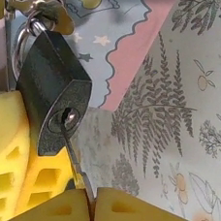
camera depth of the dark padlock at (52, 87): 115mm
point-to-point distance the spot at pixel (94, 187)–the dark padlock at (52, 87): 345mm
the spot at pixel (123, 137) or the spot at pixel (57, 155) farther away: The spot at pixel (123, 137)
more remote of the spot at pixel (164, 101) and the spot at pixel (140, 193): The spot at pixel (140, 193)
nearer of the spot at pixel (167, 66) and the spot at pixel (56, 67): The spot at pixel (56, 67)
